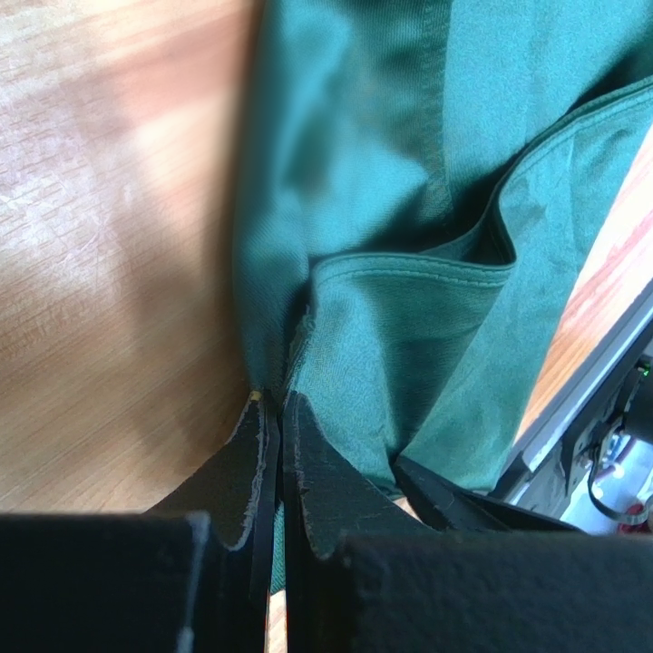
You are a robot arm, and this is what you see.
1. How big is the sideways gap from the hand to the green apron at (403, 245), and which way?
right 1.6 in
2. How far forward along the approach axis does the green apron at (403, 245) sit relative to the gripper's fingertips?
about 2.7 in
